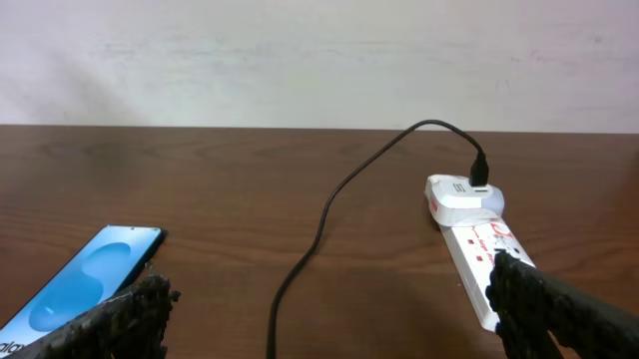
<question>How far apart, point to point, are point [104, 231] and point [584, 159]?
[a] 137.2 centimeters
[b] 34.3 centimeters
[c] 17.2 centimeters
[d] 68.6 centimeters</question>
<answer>d</answer>
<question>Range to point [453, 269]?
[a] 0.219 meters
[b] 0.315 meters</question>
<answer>b</answer>
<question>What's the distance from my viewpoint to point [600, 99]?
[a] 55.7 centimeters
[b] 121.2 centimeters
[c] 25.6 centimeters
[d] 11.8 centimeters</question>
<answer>a</answer>
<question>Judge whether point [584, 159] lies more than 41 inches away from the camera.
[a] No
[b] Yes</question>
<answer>a</answer>
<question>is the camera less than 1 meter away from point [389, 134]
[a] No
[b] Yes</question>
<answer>b</answer>
